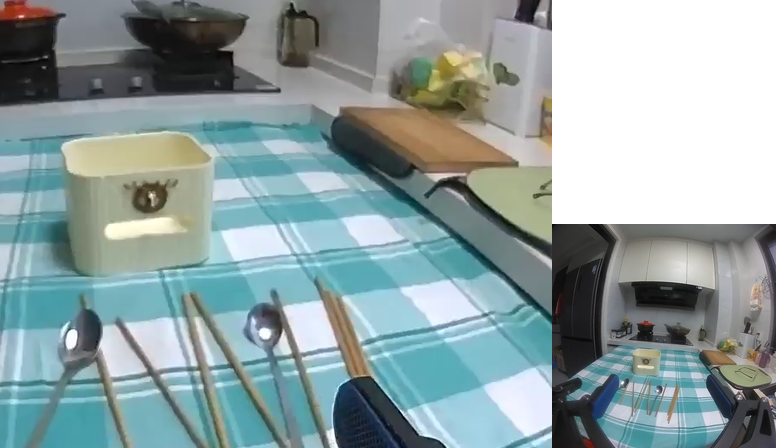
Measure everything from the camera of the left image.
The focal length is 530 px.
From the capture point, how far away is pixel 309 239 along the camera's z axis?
2.293 feet

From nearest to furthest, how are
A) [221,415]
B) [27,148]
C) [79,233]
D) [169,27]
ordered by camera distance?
1. [221,415]
2. [79,233]
3. [27,148]
4. [169,27]

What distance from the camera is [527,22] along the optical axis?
1042mm

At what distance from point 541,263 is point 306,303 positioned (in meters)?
0.293

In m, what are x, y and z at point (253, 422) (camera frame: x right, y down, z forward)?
(-0.011, 0.157, 0.404)

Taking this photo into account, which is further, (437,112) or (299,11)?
(299,11)

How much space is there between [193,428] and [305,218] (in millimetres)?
415

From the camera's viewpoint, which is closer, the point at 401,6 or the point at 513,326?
the point at 513,326

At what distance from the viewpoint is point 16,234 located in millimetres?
620

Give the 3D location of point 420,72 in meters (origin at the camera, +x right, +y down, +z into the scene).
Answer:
(0.347, -0.336, 1.158)

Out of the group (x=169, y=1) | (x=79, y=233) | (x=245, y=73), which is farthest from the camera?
(x=169, y=1)

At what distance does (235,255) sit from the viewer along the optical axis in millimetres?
641

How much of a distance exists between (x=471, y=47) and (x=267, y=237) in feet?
2.746

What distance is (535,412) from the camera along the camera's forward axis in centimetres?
43.8

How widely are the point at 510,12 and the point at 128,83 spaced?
0.962m

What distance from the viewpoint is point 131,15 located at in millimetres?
1187

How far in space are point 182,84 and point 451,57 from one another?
62.3 centimetres

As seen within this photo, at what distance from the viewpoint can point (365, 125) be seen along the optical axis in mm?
950

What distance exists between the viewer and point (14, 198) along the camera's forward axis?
721 mm

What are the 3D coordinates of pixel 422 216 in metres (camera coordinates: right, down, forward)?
(0.231, -0.011, 0.804)

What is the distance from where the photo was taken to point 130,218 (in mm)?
547

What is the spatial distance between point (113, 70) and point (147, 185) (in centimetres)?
91.1

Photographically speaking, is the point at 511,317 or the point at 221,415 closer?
the point at 221,415
